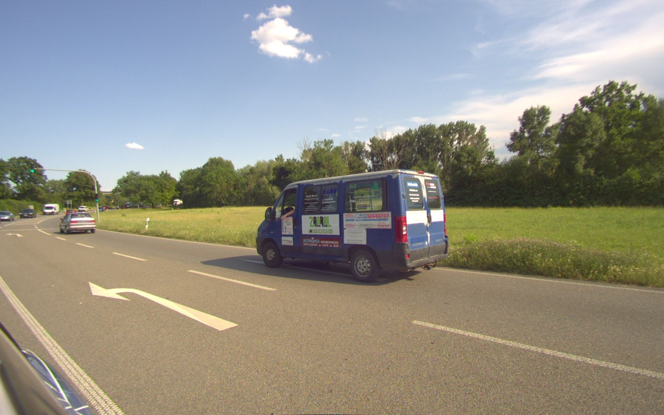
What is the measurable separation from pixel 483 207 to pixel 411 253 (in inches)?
56.5

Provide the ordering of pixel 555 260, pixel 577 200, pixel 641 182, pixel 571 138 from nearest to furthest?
pixel 555 260, pixel 641 182, pixel 577 200, pixel 571 138

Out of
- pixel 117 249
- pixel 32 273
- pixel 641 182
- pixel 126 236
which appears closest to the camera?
pixel 32 273

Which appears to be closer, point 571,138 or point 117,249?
point 117,249

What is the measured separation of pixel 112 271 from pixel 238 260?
311 cm

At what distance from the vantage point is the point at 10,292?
6491mm

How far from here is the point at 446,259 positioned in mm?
5454

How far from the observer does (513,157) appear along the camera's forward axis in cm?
4351

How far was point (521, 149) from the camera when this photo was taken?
4041cm

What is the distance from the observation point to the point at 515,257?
750 centimetres

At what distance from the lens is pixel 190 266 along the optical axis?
905cm

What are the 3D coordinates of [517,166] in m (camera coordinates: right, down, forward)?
(20.73, -4.21, 37.51)

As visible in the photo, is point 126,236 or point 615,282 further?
point 126,236

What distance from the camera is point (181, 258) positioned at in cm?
1071

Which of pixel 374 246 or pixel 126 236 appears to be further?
pixel 126 236

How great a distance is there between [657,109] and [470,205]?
40.5 metres

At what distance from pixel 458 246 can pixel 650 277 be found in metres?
3.79

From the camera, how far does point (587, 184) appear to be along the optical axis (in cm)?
3335

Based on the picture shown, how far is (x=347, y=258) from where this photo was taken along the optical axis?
6.82 meters

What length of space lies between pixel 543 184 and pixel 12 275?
41696mm

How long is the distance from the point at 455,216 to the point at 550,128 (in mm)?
43752

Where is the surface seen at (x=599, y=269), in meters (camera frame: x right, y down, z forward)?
(5.27, 1.20, 6.68)

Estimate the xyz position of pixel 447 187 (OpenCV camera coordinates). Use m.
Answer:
(1.95, -0.30, 5.58)
